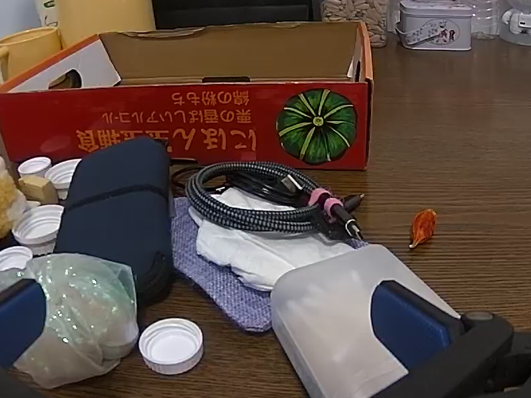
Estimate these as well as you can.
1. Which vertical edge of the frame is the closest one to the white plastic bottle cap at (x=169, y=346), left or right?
left
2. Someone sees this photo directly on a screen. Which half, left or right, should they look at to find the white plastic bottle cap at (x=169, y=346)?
left
